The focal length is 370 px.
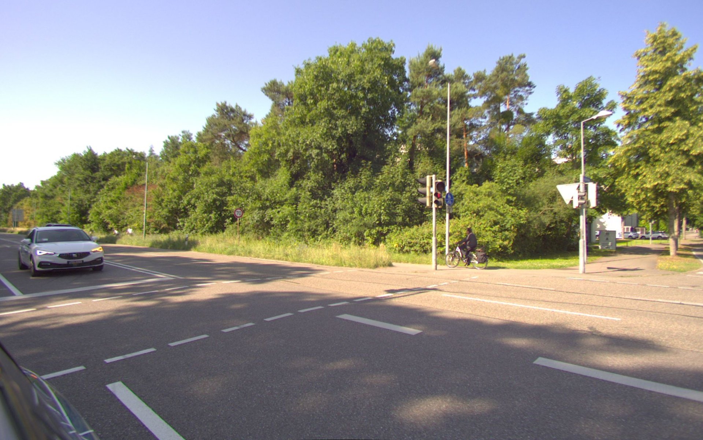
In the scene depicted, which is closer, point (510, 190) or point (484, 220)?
point (484, 220)

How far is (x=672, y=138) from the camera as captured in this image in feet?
65.2

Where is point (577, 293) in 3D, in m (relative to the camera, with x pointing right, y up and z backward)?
(5.41, -1.70, -8.53)

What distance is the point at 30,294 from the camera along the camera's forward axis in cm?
802

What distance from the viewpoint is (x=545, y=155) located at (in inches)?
1217

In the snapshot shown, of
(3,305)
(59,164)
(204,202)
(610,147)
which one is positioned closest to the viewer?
(3,305)

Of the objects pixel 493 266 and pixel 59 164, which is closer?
pixel 493 266

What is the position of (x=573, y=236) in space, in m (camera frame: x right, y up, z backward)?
(16.65, -1.25, -26.73)

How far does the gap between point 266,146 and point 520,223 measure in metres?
24.8

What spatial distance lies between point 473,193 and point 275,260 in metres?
11.9

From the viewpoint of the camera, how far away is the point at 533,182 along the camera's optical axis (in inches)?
1034

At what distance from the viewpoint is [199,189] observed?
35858 millimetres

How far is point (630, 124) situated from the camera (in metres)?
22.0

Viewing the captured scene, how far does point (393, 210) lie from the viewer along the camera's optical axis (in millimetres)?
23457

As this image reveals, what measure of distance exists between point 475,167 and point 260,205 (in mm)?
19604

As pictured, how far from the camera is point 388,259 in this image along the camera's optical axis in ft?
49.0

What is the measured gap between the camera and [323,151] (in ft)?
79.7

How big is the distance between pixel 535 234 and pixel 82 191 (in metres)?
72.2

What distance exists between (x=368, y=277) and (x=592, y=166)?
1895 cm

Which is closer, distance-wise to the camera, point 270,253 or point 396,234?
point 270,253

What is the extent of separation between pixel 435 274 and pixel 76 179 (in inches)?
2821

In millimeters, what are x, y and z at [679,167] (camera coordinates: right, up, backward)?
(17139, 2579, -18806)

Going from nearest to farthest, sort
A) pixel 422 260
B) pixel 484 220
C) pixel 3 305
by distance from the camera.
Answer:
pixel 3 305, pixel 422 260, pixel 484 220
